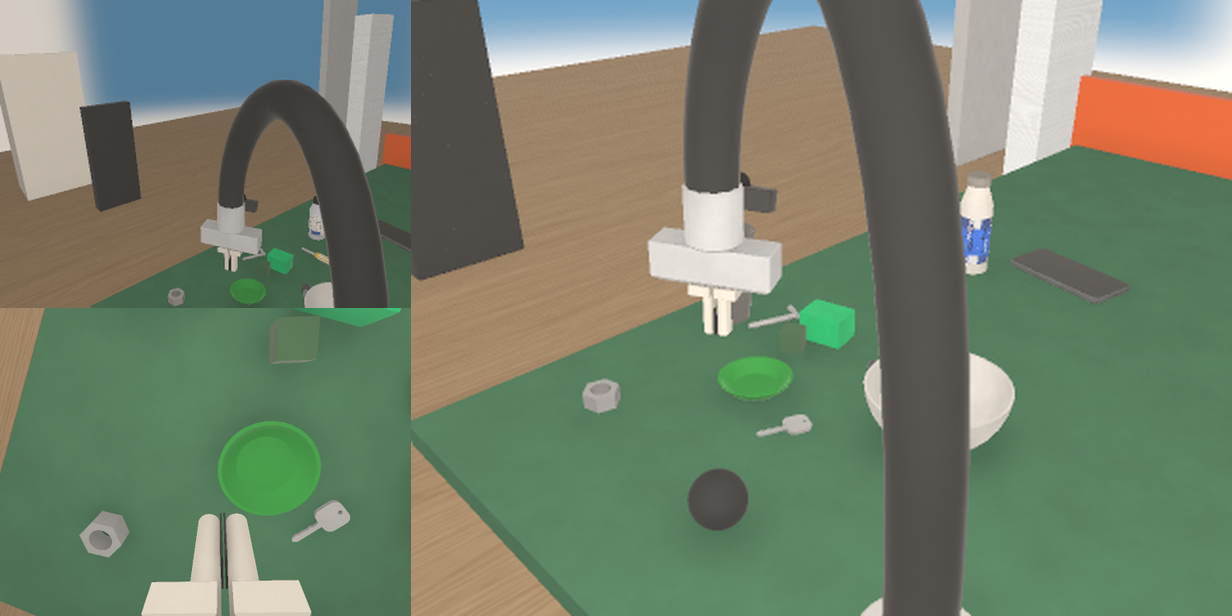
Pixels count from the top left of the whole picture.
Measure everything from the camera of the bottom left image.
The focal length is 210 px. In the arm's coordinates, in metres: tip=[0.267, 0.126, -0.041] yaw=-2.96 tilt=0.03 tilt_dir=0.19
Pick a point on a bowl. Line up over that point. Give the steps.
Bowl: pixel (269, 468)
Going straight down, the gripper lands at: (223, 481)
Gap right in the image ≈ 0.038 m
Gap up in the image ≈ 0.005 m
Image right, in the arm's axes = (cos(yaw), sin(yaw)) = (cos(-2.96), sin(-2.96)) = (-0.984, -0.181)
Image up, in the arm's axes = (-sin(yaw), cos(yaw)) = (0.181, -0.984)
Move = gap right × image right + gap up × image up = 0.038 × (-0.984, -0.181) + 0.005 × (0.181, -0.984) = (-0.036, -0.012) m
Goal = tip + move = (0.267, 0.126) + (-0.036, -0.012) = (0.231, 0.114) m
Length of the move = √((-0.036)² + (-0.012)²) = 0.038 m
Lined up to begin with (within 0.02 m)? 0.038 ≥ 0.02, so no
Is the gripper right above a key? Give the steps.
Key: pixel (326, 519)
Going straight down, the gripper lands at: (223, 481)
Gap right in the image ≈ 0.089 m
Gap up in the image ≈ -0.044 m
Image right, in the arm's axes = (cos(yaw), sin(yaw)) = (cos(-2.96), sin(-2.96)) = (-0.984, -0.181)
Image up, in the arm's axes = (-sin(yaw), cos(yaw)) = (0.181, -0.984)
Move = gap right × image right + gap up × image up = 0.089 × (-0.984, -0.181) + (-0.044) × (0.181, -0.984) = (-0.096, 0.027) m
Goal = tip + move = (0.267, 0.126) + (-0.096, 0.027) = (0.171, 0.153) m
Length of the move = √((-0.096)² + 0.027²) = 0.100 m
Lined up (within 0.02 m)? 0.100 ≥ 0.02, so no
